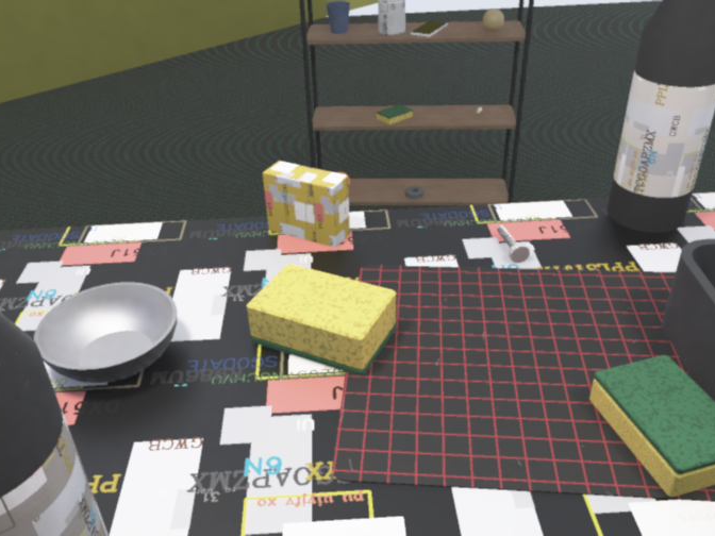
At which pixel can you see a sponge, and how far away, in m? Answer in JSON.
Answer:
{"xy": [672, 425], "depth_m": 0.460}

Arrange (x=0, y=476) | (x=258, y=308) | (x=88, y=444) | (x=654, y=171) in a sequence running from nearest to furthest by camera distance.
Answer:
1. (x=0, y=476)
2. (x=88, y=444)
3. (x=258, y=308)
4. (x=654, y=171)

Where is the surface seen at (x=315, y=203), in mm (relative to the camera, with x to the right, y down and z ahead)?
(-41, -63, 684)

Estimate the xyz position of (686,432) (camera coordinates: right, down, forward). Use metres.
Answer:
(0.211, 0.106, 0.455)

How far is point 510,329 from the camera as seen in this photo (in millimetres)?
589

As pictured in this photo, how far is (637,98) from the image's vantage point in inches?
25.97

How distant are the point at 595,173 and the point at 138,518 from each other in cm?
257.7

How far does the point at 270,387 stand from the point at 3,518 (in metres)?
0.27

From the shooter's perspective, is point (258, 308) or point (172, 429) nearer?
point (172, 429)

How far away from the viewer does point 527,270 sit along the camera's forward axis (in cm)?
65.9

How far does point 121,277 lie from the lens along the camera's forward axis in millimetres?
671

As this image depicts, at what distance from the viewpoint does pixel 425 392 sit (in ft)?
1.74

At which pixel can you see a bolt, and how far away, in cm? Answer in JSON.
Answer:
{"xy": [515, 249], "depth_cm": 66.1}

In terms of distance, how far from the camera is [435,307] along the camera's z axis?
61.6 centimetres

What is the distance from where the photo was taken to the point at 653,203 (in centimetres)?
69.3

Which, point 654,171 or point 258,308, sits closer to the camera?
point 258,308

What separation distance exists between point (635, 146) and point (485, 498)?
1.291 ft

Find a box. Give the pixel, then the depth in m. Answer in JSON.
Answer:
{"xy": [308, 203], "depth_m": 0.689}

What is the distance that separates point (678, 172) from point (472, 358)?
0.955 feet

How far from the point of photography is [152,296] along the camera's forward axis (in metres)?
0.59
